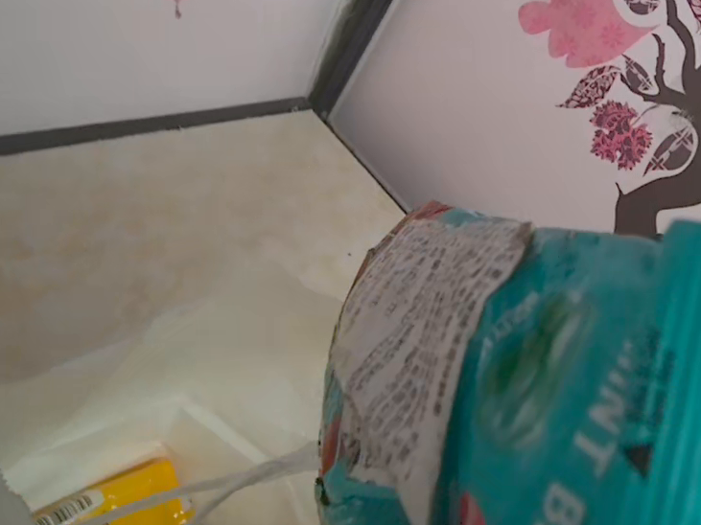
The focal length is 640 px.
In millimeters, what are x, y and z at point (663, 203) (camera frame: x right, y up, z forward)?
(386, 62, 738)

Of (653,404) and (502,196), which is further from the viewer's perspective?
(502,196)

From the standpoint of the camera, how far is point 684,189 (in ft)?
2.348

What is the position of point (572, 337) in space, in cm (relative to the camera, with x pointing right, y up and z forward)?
(2.3, -0.7, 6.5)

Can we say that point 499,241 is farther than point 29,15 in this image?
No

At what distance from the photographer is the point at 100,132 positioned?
0.816m

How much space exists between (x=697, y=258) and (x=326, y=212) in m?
0.808

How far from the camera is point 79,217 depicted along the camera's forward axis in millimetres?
708

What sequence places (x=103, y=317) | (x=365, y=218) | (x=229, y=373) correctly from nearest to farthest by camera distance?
(x=229, y=373)
(x=103, y=317)
(x=365, y=218)

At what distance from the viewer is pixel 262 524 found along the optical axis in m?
0.477

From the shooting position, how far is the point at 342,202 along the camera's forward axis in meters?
0.888

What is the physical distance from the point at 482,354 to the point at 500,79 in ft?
2.717

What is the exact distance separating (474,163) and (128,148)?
0.422 meters

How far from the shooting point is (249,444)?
46.2cm

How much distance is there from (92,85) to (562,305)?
80.6 centimetres

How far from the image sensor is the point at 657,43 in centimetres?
68.8

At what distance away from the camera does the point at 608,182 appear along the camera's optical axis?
78.0 centimetres

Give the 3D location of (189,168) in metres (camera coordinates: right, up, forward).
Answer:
(-0.172, 0.107, 0.810)

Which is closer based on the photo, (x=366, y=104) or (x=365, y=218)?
(x=365, y=218)

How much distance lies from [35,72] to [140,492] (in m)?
0.442

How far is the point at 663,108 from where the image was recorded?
706 millimetres

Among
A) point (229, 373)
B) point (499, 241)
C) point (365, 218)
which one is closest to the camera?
point (499, 241)

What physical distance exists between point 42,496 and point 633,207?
0.627 meters
